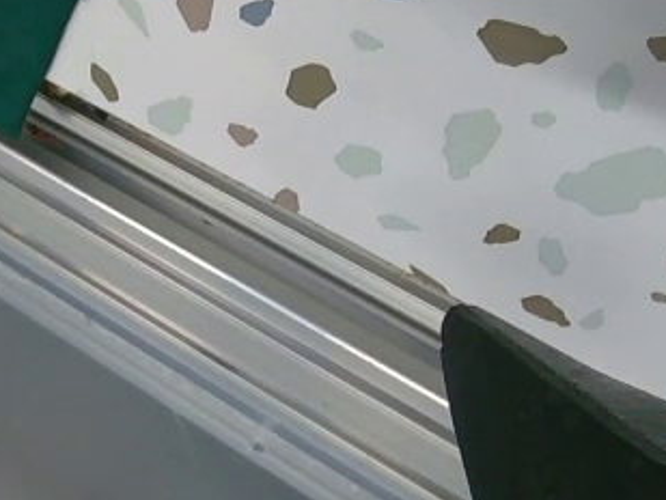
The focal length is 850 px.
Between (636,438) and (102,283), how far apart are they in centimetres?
26.3

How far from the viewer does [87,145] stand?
29.6 centimetres

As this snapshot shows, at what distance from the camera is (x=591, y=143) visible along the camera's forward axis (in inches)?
8.04

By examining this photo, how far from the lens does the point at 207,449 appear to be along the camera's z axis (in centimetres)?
35.5

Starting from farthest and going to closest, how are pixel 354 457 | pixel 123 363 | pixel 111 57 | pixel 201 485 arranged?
pixel 201 485
pixel 123 363
pixel 354 457
pixel 111 57

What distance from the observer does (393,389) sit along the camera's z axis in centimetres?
28.4

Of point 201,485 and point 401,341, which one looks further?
point 201,485

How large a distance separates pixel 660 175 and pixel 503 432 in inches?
3.95

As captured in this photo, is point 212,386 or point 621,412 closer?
point 621,412

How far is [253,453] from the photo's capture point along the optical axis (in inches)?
13.31

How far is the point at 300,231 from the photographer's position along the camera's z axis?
26.6 centimetres

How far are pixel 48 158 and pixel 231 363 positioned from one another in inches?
4.05

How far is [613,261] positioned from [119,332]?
195mm

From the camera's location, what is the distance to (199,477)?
0.371 m

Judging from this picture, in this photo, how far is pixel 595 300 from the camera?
0.229m

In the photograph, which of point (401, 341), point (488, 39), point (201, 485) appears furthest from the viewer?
point (201, 485)

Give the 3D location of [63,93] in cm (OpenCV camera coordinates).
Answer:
(-9.4, -5.5, 28.6)

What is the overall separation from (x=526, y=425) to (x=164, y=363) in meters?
0.236

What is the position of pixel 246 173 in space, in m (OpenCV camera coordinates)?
(-0.027, -0.023, 0.259)

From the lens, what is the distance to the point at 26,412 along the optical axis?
420mm

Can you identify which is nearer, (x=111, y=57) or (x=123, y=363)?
(x=111, y=57)

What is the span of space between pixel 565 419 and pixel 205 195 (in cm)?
19.0

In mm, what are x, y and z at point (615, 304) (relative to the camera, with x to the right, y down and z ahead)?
(71, 14, 227)
